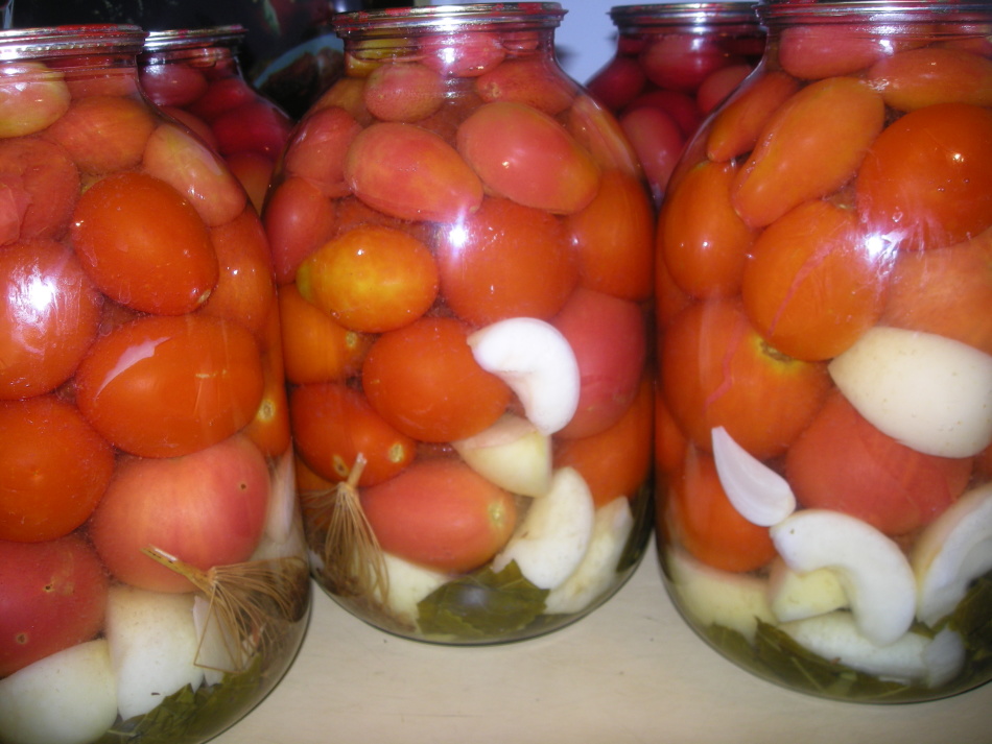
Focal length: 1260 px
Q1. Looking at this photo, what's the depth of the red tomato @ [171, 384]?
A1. 48.8 cm

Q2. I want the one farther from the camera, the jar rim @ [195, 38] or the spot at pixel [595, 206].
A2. The jar rim @ [195, 38]

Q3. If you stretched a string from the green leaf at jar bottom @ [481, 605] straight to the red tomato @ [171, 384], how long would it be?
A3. 16.9 cm

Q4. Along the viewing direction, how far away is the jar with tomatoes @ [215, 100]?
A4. 66.1 cm

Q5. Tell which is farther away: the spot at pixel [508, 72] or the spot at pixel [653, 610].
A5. The spot at pixel [653, 610]

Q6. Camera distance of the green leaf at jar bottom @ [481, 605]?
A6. 55.7 cm

